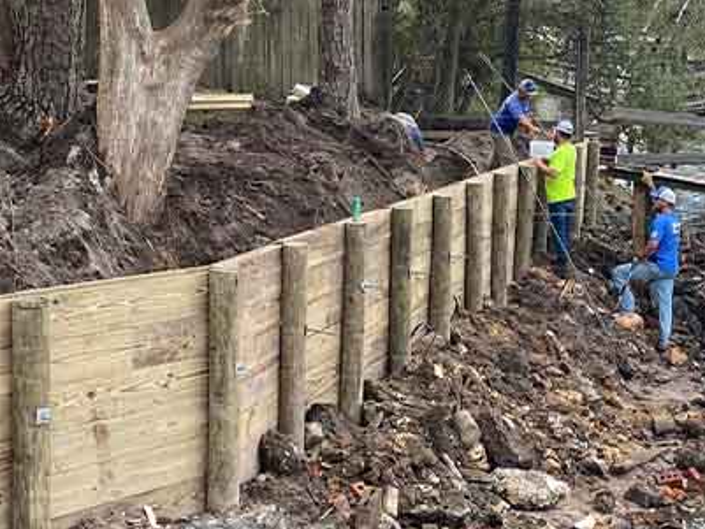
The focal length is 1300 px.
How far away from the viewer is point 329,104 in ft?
55.6

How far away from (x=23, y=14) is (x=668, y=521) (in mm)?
6736

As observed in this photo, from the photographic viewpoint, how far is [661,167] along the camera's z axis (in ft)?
76.0

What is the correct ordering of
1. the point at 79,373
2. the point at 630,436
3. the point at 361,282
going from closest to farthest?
the point at 79,373
the point at 361,282
the point at 630,436

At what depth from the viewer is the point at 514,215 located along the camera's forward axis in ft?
50.7

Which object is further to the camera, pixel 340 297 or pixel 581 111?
pixel 581 111

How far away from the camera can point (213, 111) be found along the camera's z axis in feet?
49.8

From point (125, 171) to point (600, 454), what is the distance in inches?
194

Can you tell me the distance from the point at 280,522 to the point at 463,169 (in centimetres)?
913

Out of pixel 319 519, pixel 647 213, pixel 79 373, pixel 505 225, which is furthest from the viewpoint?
pixel 647 213

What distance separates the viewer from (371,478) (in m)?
9.02

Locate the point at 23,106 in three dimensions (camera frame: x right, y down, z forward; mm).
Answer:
(-2671, -1291, 10890)

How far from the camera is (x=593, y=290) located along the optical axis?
16746 mm

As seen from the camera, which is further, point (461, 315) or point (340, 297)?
point (461, 315)

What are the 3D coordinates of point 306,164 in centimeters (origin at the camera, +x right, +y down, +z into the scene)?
(-46, -101, 1325)

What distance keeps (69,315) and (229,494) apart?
1.72 meters

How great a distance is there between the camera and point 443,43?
25061 millimetres

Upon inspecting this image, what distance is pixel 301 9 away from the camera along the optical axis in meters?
21.5

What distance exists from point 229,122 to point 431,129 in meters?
8.52

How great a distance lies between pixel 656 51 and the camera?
86.5 ft

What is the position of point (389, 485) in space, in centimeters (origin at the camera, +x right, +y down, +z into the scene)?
(26, 153, 899)

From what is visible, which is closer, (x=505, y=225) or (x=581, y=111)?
(x=505, y=225)

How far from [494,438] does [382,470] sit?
1789 mm
